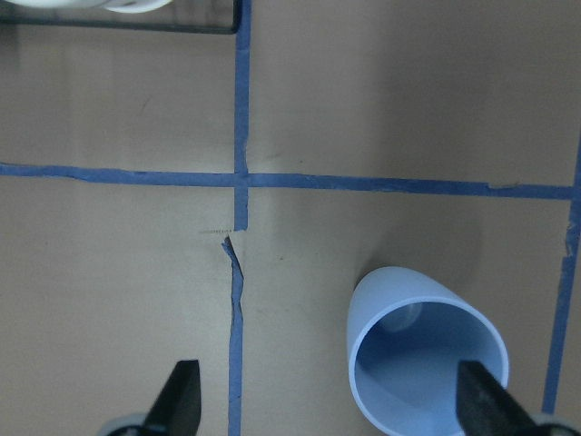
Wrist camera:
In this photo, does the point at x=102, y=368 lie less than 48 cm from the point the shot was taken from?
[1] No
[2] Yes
2

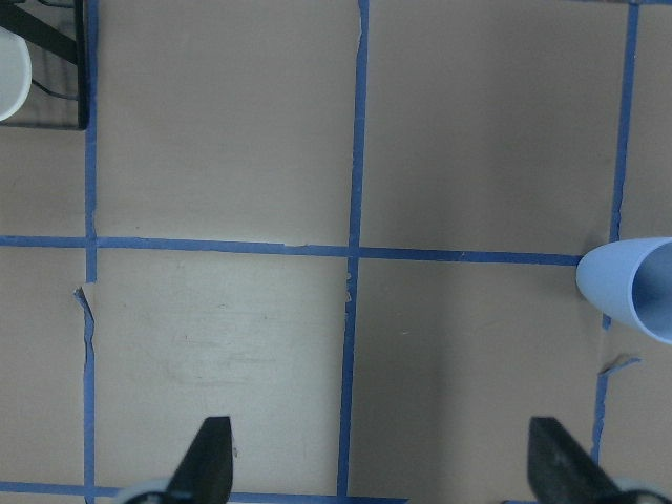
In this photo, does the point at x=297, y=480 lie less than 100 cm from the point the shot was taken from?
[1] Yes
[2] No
1

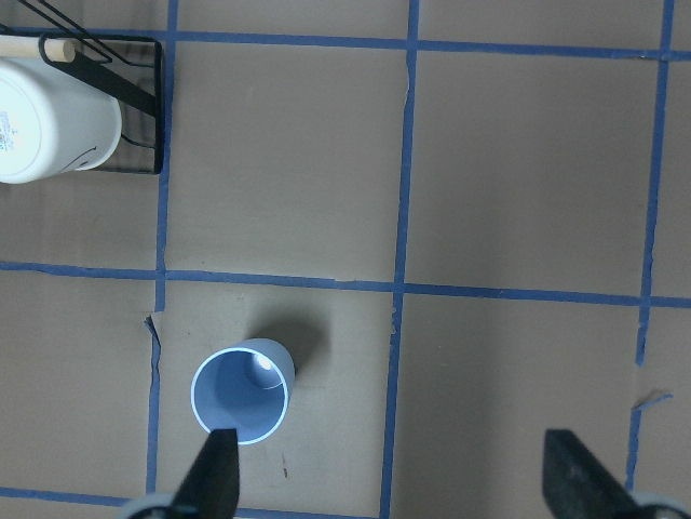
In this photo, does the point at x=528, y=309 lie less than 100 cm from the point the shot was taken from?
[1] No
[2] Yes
2

